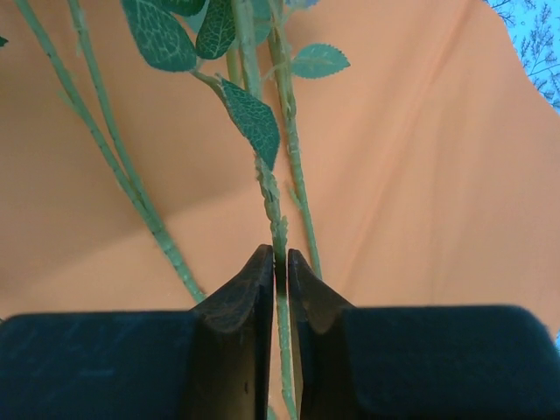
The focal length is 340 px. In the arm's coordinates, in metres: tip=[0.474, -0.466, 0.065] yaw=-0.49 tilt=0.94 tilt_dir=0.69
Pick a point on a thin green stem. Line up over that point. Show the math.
Thin green stem: at (278, 45)
Spot straight below the gripper: (244, 243)
Error right in the picture ~ 0.014 m
Error up in the picture ~ 0.105 m
Picture right, in the arm's axes = (cos(yaw), sin(yaw)) = (cos(-0.49), sin(-0.49)) = (0.882, -0.471)
Picture up, in the arm's axes = (-sin(yaw), cos(yaw)) = (0.471, 0.882)
Move = error right * picture right + error up * picture up = 0.014 * (0.882, -0.471) + 0.105 * (0.471, 0.882) = (0.062, 0.086) m
New position = tip + move = (0.474, -0.466) + (0.062, 0.086) = (0.536, -0.380) m
Length of the move = sqrt(0.062**2 + 0.086**2) = 0.106 m
Lined up before moving (within 0.02 m)? 0.106 >= 0.02, so no
